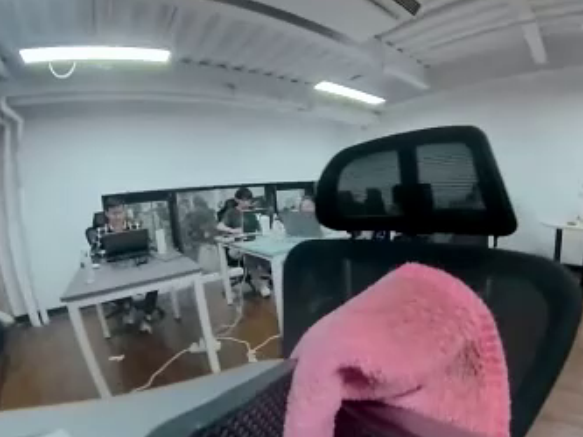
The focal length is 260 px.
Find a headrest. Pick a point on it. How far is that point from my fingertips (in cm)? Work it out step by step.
Where the fingertips would meet: at (296, 359), depth ~ 10.7 cm
Headrest: at (435, 179), depth ~ 38.1 cm
Forward = object depth - fingertip depth = 38.1 - 10.7 = 27.4 cm
Right of the fingertips ~ 19.5 cm
Down from the fingertips ~ -14.0 cm
Straight-line distance = sqrt(forward**2 + right**2 + down**2) = sqrt(27.4**2 + 19.5**2 + (-14.0)**2) = 36.4 cm
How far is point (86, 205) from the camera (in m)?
2.61
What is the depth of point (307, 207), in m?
2.32
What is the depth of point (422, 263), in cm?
39.2
